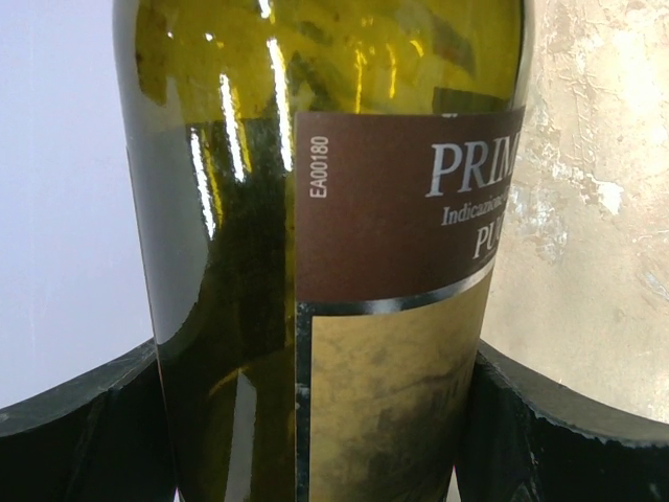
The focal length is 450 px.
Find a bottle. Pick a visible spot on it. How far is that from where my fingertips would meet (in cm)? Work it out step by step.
Where the fingertips would meet: pixel (319, 329), depth ≈ 14.8 cm
Bottle: pixel (325, 112), depth ≈ 5.8 cm
Forward = object depth − fingertip depth = 5.8 − 14.8 = -9.0 cm
Right of the fingertips ≈ 0.6 cm
Down from the fingertips ≈ -4.3 cm
Total distance = √(forward² + right² + down²) = √((-9.0)² + 0.6² + (-4.3)²) = 10.0 cm
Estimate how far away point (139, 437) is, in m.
0.098
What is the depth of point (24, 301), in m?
0.565
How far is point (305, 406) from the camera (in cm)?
7.5
